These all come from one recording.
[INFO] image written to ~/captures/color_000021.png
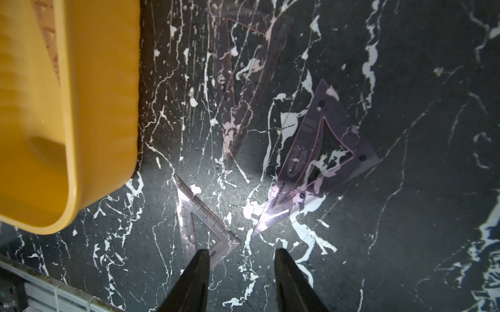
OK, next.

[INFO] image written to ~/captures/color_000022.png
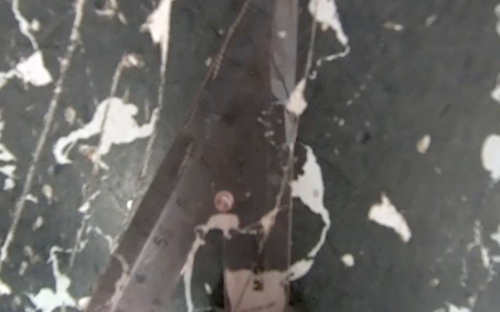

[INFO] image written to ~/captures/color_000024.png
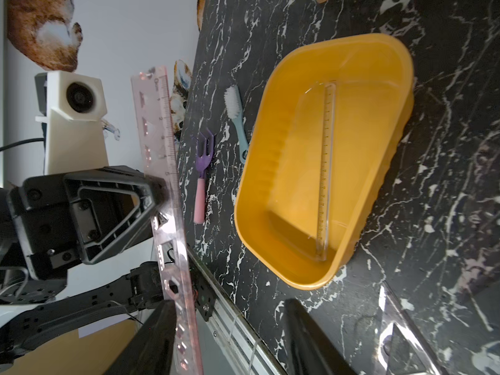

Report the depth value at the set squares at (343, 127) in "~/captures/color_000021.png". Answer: 4.9in
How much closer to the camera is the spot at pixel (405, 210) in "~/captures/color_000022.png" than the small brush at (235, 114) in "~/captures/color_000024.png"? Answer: 13.2in
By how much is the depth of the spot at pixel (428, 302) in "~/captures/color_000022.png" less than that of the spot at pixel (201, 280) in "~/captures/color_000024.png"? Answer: 15.4in
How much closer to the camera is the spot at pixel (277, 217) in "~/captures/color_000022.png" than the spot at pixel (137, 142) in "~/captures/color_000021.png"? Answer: 3.1in
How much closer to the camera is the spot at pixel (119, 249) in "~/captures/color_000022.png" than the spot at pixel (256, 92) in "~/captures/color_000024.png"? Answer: 12.1in
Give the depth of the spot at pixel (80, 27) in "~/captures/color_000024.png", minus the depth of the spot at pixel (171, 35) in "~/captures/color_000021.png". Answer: 13.6in
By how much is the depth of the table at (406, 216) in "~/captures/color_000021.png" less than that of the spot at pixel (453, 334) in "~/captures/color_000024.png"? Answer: 2.8in
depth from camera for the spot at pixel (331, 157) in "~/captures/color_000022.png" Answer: 3.4in
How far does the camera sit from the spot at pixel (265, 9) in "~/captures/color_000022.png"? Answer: 2.9in
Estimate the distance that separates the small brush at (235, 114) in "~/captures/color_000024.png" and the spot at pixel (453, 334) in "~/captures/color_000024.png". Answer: 15.7in
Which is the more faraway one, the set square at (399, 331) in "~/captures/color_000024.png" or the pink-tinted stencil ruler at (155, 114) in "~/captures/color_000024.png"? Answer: The set square
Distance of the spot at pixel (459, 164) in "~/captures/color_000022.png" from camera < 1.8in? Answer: No
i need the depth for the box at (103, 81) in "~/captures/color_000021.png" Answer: 4.5in
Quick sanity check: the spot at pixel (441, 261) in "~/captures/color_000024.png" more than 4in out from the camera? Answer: Yes
